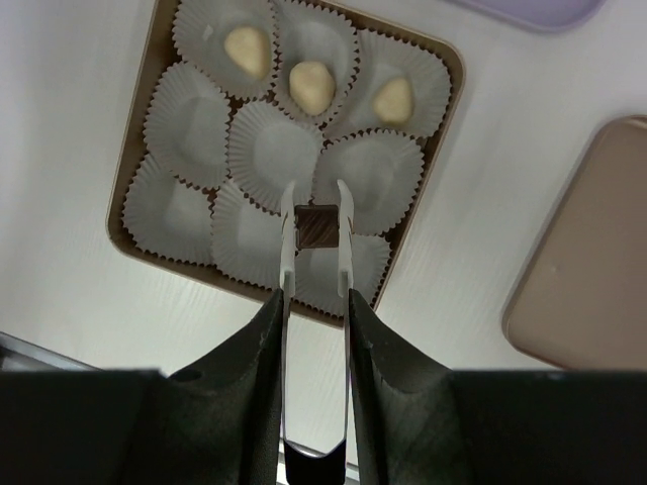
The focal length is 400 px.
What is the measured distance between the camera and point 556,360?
30.8 centimetres

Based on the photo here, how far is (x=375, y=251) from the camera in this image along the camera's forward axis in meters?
0.272

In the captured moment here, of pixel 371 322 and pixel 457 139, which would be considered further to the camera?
pixel 457 139

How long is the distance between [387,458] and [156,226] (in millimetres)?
259

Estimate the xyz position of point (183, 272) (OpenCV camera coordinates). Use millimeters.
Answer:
(-93, 19, 265)

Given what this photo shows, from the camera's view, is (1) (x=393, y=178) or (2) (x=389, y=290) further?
(2) (x=389, y=290)

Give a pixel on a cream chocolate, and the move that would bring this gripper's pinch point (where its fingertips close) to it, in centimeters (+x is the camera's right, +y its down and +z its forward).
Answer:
[311,86], offset (-0.4, -12.4, 10.9)

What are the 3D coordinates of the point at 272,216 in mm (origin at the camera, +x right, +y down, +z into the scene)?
(-34, -19, 277)

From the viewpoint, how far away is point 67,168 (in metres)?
0.304

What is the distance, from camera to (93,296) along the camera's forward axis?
1.067ft

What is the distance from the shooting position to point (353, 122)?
0.876 ft

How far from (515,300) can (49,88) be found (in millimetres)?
387

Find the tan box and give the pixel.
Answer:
[448,71]

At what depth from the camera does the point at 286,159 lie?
0.940ft

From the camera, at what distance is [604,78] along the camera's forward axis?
0.877 feet

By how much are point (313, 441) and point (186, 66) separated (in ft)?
1.019

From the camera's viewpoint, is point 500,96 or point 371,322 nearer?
point 371,322

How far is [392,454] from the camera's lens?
0.061 meters

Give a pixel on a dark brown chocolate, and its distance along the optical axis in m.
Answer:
(318, 226), 0.168 m

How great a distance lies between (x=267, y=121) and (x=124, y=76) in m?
0.117
